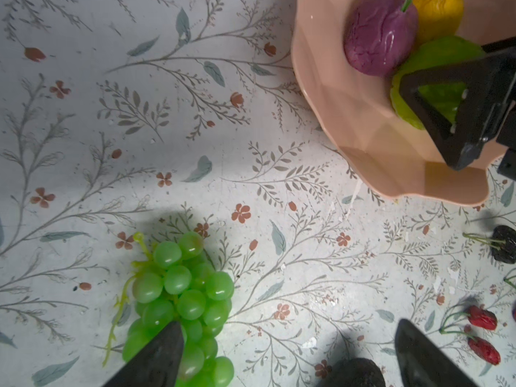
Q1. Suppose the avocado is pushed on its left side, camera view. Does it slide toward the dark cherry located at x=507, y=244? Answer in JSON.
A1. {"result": "yes"}

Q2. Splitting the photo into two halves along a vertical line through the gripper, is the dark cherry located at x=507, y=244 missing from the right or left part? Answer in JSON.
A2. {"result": "left"}

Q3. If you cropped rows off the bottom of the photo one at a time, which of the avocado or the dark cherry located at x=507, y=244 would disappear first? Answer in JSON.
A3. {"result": "the avocado"}

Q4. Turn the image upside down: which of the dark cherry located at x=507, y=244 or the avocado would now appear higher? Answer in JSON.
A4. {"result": "the avocado"}

